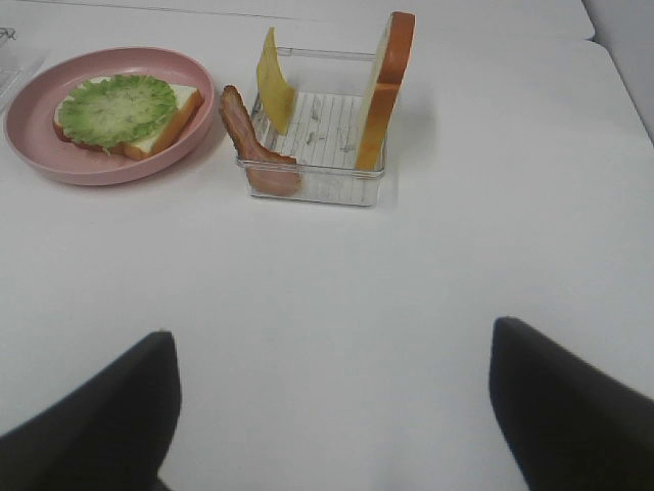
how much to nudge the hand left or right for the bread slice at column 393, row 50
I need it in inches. From here, 2.3 inches right.
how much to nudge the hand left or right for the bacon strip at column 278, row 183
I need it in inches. From here, 1.5 inches left.
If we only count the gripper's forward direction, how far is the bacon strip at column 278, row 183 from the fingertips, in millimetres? Looks like 346 millimetres.
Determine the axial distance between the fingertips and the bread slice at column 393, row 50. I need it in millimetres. Estimated 324 millimetres.
